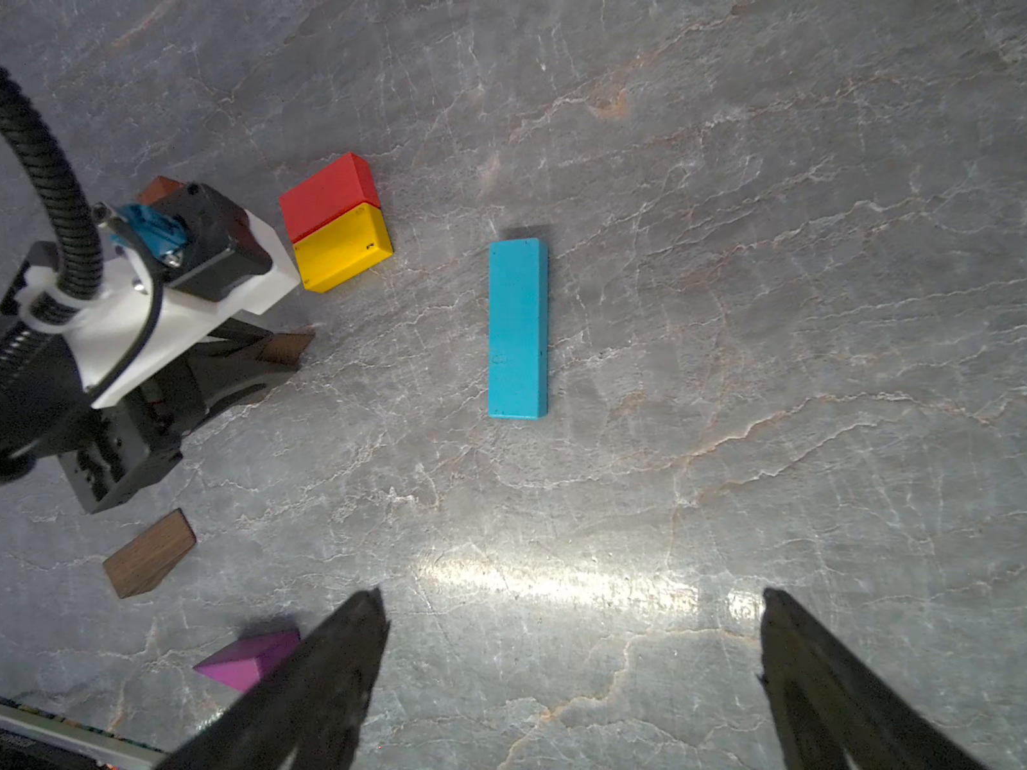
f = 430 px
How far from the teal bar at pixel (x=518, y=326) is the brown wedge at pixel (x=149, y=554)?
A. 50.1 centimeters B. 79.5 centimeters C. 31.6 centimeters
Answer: C
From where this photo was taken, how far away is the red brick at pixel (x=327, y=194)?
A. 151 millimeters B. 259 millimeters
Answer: B
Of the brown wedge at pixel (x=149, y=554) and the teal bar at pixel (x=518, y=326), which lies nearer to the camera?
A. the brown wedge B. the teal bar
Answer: B
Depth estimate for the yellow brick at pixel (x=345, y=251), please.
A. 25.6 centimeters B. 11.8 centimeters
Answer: A
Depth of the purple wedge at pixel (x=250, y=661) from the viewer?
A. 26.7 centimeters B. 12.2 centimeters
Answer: A
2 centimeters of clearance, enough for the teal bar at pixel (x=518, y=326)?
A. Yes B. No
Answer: B
